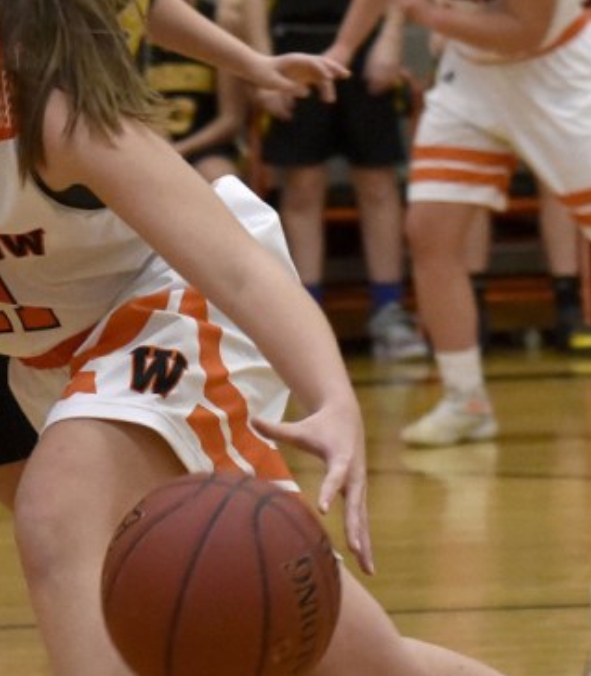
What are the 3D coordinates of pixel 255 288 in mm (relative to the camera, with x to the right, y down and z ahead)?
(-45, -55, 5390)

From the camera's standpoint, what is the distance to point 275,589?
5041 mm

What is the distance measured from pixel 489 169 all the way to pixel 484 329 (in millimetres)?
4416

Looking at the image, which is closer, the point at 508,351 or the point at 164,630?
the point at 164,630

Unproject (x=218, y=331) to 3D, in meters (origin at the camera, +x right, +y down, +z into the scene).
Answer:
(-0.09, -0.01, 5.80)

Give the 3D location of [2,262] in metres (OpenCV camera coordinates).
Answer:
(-0.35, -0.09, 5.75)

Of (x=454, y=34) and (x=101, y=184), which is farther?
(x=454, y=34)

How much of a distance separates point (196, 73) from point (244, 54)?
9.60 metres

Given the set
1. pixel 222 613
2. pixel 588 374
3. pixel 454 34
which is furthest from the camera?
pixel 588 374

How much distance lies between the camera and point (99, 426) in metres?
5.61

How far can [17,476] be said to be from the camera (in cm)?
690

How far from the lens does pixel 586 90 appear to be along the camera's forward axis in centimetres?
1323

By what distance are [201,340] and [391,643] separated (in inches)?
17.0

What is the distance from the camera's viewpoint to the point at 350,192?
18173mm

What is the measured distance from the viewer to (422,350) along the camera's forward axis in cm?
1722

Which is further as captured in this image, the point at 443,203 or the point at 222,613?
the point at 443,203

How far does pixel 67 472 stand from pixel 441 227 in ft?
25.8

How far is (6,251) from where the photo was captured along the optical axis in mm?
5708

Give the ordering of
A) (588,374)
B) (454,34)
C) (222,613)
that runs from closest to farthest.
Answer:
(222,613)
(454,34)
(588,374)

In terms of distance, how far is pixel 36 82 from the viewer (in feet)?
18.0

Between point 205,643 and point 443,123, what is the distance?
8.44 meters

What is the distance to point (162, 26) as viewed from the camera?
7789mm

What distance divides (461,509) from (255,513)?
6.63m
